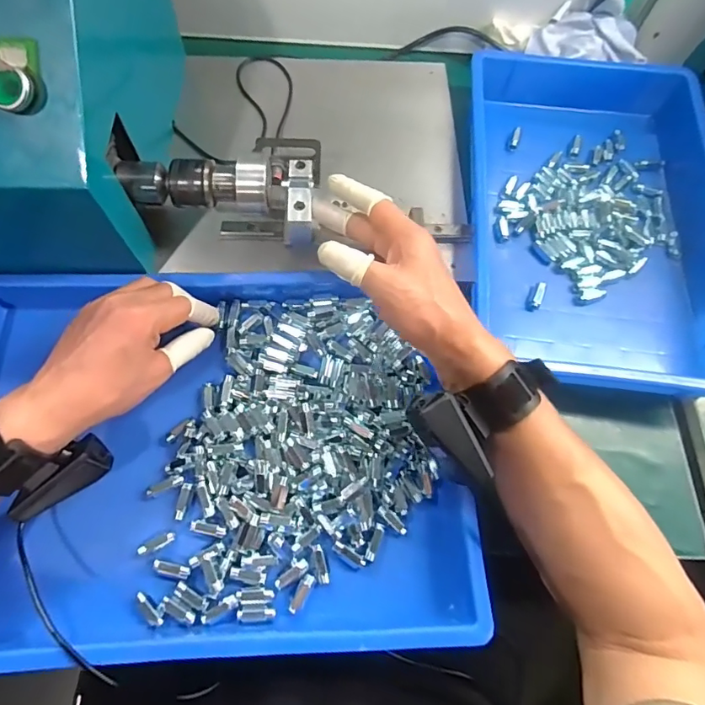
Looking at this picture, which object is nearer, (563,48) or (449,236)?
(449,236)

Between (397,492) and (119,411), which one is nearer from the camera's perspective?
(119,411)

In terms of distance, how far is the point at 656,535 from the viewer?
343 mm

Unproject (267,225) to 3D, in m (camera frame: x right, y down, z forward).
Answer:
(-0.083, -0.125, 0.454)

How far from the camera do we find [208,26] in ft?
1.723

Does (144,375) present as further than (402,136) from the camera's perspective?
No

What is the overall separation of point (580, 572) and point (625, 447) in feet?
0.533

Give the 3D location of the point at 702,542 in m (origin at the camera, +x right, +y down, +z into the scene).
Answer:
(0.290, 0.154, 0.439)

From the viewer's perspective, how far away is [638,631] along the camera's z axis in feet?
1.056

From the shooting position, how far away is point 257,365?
1.420 feet

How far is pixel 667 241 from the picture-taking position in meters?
0.509

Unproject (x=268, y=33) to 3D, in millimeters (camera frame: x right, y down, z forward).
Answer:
(-104, -394, 552)

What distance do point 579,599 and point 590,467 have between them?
8.5 cm

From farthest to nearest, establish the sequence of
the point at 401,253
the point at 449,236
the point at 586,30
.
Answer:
the point at 586,30 → the point at 449,236 → the point at 401,253

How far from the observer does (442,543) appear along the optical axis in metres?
0.415

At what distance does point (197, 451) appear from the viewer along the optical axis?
0.414m

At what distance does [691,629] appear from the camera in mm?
321

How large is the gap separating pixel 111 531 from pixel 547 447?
1.105 feet

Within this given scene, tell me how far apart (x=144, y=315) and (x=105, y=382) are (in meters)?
0.053

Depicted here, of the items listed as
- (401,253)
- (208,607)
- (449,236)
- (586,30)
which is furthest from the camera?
(586,30)

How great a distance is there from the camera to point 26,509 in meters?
0.362

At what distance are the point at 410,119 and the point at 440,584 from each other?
0.449 m

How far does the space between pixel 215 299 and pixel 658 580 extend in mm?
390
